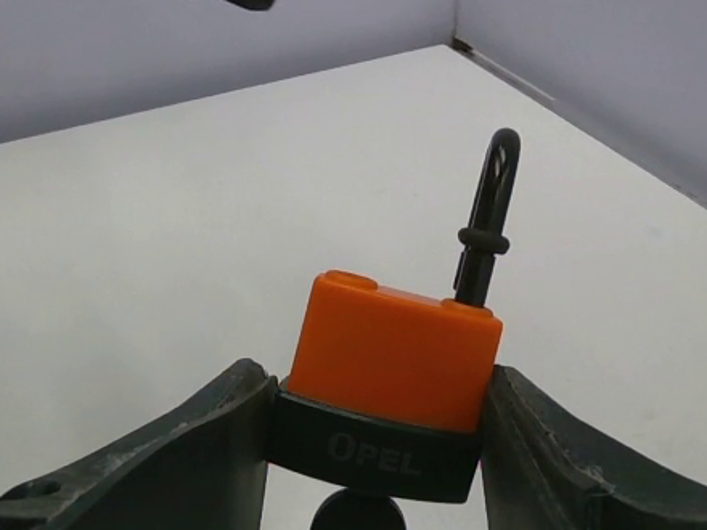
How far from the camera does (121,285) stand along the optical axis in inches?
20.14

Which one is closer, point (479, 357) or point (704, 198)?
point (479, 357)

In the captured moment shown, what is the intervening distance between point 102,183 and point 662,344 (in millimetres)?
519

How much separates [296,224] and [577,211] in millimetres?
263

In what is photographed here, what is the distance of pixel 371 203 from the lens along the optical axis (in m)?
0.60

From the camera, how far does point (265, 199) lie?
1.971 feet

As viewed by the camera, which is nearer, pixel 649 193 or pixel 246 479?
pixel 246 479

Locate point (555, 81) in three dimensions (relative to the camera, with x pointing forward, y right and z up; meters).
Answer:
(0.775, 0.249, 0.226)

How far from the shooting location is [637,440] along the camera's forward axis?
0.40 metres

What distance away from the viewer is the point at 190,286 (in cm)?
51.1

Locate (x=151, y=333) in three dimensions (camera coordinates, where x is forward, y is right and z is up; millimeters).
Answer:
(473, -149, -51)

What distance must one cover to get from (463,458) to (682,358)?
1.293 ft

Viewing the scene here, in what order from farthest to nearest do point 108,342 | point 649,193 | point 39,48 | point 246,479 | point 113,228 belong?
point 39,48, point 649,193, point 113,228, point 108,342, point 246,479

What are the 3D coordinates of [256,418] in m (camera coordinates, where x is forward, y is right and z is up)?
(0.127, -0.019, -0.031)

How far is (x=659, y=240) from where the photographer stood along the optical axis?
0.56 m

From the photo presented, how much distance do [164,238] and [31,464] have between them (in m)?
0.22

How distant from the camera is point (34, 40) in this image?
0.68m

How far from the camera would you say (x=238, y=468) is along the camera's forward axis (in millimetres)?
114

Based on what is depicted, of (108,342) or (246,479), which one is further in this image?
(108,342)

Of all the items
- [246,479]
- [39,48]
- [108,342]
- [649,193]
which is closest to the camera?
[246,479]

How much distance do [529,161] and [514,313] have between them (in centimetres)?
23.0

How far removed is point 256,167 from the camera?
642 mm

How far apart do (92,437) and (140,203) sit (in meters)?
0.26
